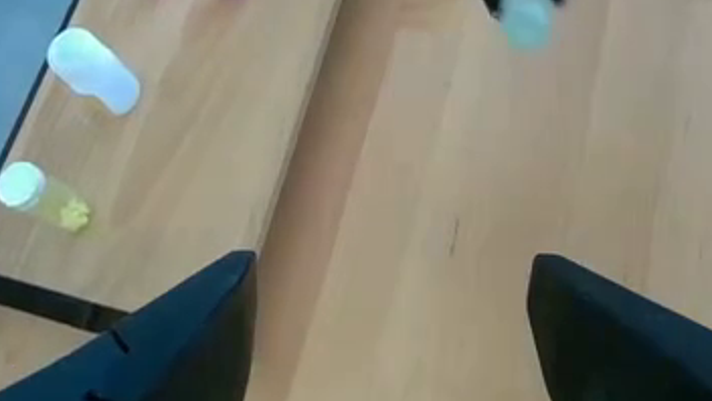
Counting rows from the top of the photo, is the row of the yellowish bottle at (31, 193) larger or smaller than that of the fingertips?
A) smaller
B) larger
A)
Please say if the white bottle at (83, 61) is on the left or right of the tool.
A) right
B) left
B)
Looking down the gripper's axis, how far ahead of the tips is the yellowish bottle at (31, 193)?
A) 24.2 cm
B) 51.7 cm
A)
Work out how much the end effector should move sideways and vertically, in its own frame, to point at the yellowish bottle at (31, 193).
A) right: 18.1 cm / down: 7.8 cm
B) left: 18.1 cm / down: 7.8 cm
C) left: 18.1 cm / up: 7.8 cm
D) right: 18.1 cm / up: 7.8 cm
B)
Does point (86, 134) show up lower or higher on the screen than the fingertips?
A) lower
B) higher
B)
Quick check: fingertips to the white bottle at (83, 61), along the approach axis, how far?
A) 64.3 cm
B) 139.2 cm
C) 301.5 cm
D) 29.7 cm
D)
